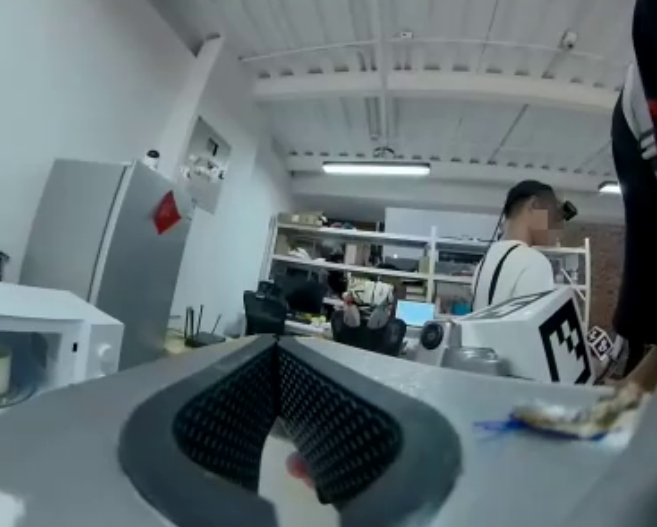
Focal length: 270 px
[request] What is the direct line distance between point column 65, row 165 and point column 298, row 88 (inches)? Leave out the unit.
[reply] 71.9
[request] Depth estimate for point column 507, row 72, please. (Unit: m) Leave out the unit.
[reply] 1.572
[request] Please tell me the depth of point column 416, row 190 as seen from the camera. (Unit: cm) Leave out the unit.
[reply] 351.8
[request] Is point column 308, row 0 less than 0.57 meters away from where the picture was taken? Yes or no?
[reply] no
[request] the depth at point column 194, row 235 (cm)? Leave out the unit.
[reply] 180.2
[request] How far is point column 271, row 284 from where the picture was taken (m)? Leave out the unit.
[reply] 2.477
